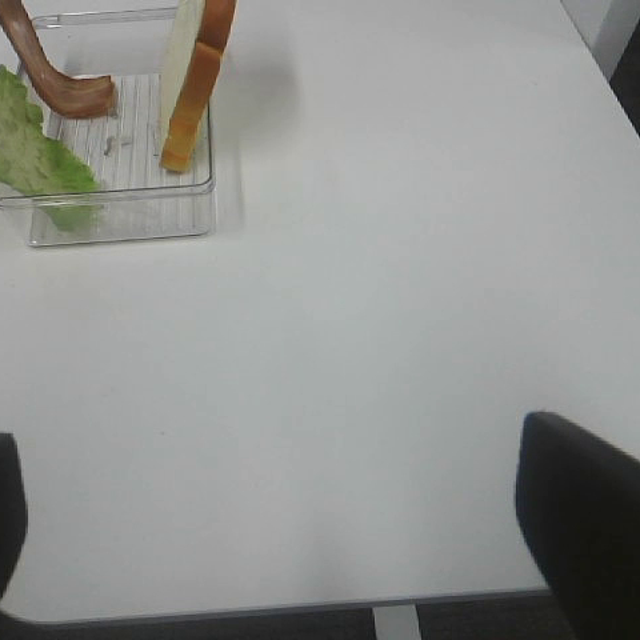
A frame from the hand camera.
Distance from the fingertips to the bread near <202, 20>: 12 inches.
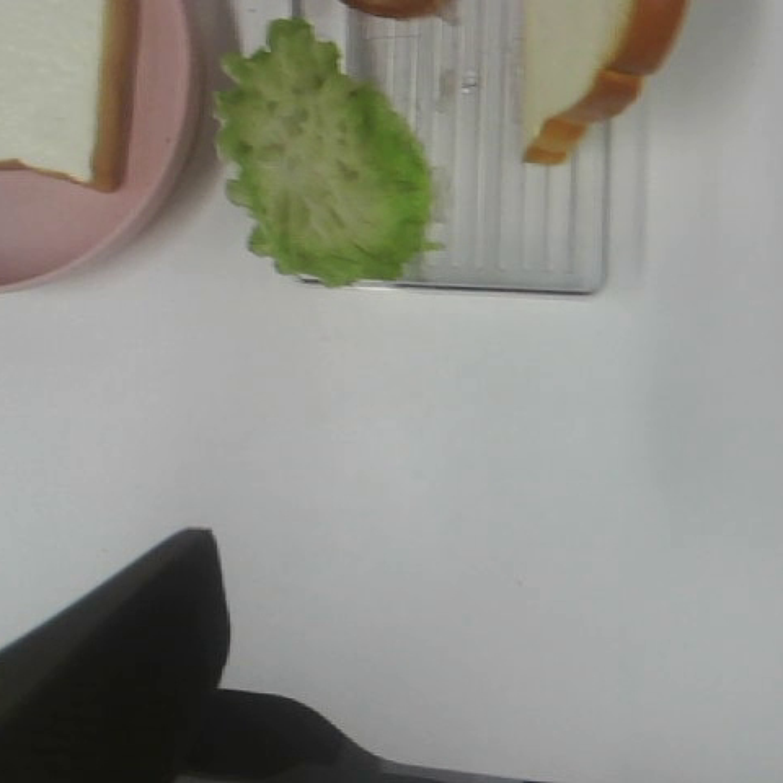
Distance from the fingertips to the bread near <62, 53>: 14 inches.
